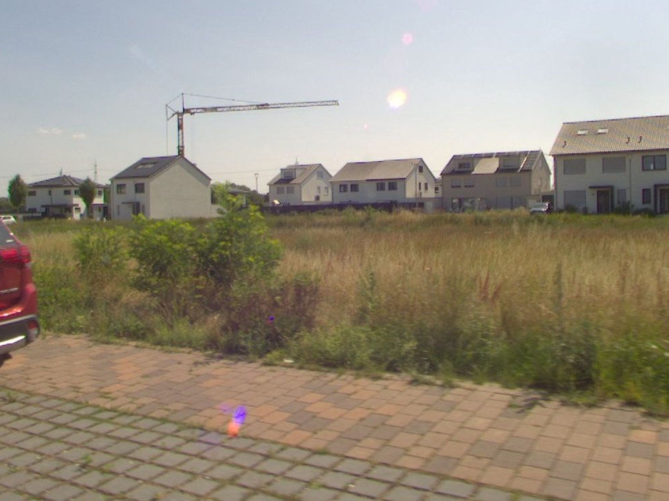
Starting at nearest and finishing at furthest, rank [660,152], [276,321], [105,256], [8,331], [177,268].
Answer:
1. [8,331]
2. [276,321]
3. [177,268]
4. [105,256]
5. [660,152]

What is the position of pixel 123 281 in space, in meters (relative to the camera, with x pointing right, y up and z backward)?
(-3.34, -0.46, -10.48)

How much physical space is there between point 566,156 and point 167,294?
2412 inches

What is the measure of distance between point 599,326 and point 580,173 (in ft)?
204

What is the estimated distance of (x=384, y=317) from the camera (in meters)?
6.61

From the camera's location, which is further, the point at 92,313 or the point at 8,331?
the point at 92,313

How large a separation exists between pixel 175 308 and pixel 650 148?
60629 millimetres

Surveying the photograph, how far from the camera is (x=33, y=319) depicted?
5251 millimetres

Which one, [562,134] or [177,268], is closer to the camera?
[177,268]

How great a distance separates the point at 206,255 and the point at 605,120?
67.0m

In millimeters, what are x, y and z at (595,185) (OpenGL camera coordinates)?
(24167, 5873, -62710)

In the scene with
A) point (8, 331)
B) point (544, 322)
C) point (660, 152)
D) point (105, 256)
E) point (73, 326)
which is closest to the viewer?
point (8, 331)

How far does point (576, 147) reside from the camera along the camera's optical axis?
210ft

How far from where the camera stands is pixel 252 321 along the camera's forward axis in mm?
6744

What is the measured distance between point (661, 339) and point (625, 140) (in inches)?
2472

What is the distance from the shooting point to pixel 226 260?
8400 millimetres

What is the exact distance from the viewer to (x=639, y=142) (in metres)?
61.8

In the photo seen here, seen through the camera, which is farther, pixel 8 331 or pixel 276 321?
pixel 276 321

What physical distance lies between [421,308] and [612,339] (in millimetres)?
1673

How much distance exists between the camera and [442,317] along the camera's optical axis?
6412mm

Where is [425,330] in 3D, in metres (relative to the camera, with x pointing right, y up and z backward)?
(0.84, -0.70, -6.26)

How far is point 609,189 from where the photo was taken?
6213 centimetres

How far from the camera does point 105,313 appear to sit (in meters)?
7.67
